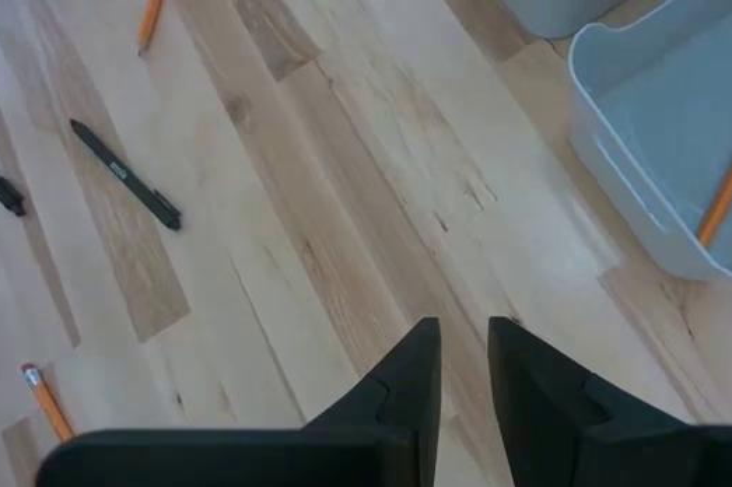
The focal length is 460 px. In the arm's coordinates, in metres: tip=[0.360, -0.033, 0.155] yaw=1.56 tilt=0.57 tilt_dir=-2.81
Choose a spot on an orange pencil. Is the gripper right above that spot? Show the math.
Orange pencil: pixel (46, 400)
Spot straight below the gripper: (496, 333)
Gap right in the image ~ -0.324 m
Gap up in the image ~ -0.049 m
Image right, in the arm's axes = (cos(yaw), sin(yaw)) = (cos(1.56), sin(1.56)) = (0.011, 1.000)
Image up, in the arm's axes = (-sin(yaw), cos(yaw)) = (-1.000, 0.011)
Move = gap right * image right + gap up * image up = -0.324 * (0.011, 1.000) + (-0.049) * (-1.000, 0.011) = (0.045, -0.325) m
New position = tip + move = (0.360, -0.033) + (0.045, -0.325) = (0.405, -0.358) m
Distance to move = sqrt(0.045**2 + (-0.325)**2) = 0.328 m
Lined up (within 0.02 m)? 0.328 >= 0.02, so no
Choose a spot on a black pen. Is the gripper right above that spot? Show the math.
Black pen: pixel (149, 196)
Spot straight below the gripper: (496, 333)
Gap right in the image ~ -0.249 m
Gap up in the image ~ 0.099 m
Image right, in the arm's axes = (cos(yaw), sin(yaw)) = (cos(1.56), sin(1.56)) = (0.011, 1.000)
Image up, in the arm's axes = (-sin(yaw), cos(yaw)) = (-1.000, 0.011)
Move = gap right * image right + gap up * image up = -0.249 * (0.011, 1.000) + 0.099 * (-1.000, 0.011) = (-0.102, -0.248) m
New position = tip + move = (0.360, -0.033) + (-0.102, -0.248) = (0.258, -0.281) m
Distance to move = sqrt((-0.102)**2 + (-0.248)**2) = 0.268 m
Lined up (within 0.02 m)? 0.268 >= 0.02, so no
